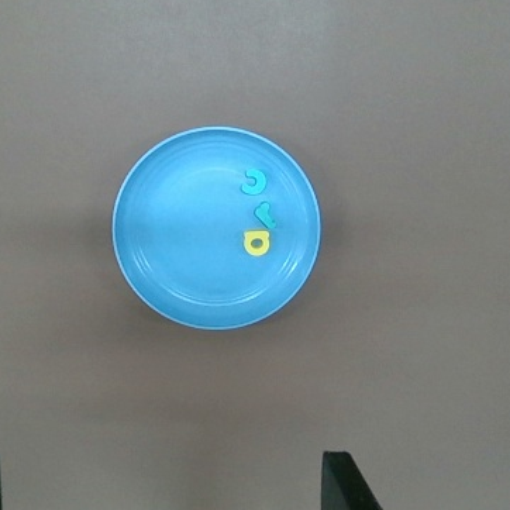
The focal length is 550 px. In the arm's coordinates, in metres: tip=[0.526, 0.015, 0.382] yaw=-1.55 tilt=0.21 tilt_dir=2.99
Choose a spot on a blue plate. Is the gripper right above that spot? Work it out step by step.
Blue plate: pixel (216, 221)
Going straight down, the gripper lands at: (200, 204)
Error right in the image: about 0.015 m
Error up in the image: about -0.017 m
Image right, in the arm's axes = (cos(yaw), sin(yaw)) = (cos(-1.55), sin(-1.55)) = (0.021, -1.000)
Image up, in the arm's axes = (-sin(yaw), cos(yaw)) = (1.000, 0.021)
Move = error right * image right + error up * image up = 0.015 * (0.021, -1.000) + (-0.017) * (1.000, 0.021) = (-0.017, -0.015) m
New position = tip + move = (0.526, 0.015) + (-0.017, -0.015) = (0.509, 0.000) m
Distance to move = sqrt((-0.017)^2 + (-0.015)^2) = 0.023 m
Lined up (within 0.02 m)? 0.023 >= 0.02, so no
